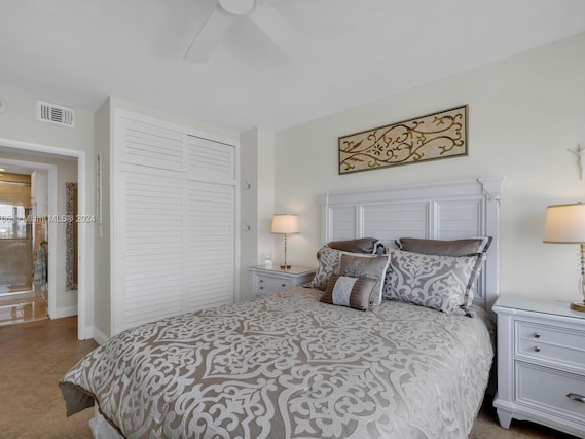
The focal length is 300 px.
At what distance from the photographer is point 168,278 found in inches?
127

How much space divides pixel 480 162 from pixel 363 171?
1.00 metres

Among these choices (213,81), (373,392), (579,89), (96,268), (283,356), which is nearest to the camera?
(373,392)

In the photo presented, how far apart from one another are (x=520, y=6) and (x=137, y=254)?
3.53 metres

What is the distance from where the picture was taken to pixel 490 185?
7.04 ft

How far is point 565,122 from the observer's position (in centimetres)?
195

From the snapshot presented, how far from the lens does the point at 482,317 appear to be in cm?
189

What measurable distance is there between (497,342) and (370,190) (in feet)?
4.97

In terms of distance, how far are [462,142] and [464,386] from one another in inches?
71.3

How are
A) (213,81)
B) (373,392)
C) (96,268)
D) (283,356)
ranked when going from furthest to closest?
1. (96,268)
2. (213,81)
3. (283,356)
4. (373,392)

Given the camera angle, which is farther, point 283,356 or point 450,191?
point 450,191

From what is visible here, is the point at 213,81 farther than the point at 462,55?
Yes

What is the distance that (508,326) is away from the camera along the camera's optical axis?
1.78 metres

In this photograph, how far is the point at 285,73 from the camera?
243 centimetres

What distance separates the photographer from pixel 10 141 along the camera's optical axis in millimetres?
2762

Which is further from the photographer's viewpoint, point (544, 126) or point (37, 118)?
point (37, 118)

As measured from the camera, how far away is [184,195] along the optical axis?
11.1 ft

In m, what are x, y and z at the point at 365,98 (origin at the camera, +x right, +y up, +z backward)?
(0.70, 1.17, -2.86)

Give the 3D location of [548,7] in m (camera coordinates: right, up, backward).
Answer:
(1.48, 1.22, -1.71)

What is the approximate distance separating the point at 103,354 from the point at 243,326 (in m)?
0.69

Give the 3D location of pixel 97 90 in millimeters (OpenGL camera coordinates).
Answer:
(-1780, 1173, -2730)

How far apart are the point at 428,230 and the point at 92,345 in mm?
3428

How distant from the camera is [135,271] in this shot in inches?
118
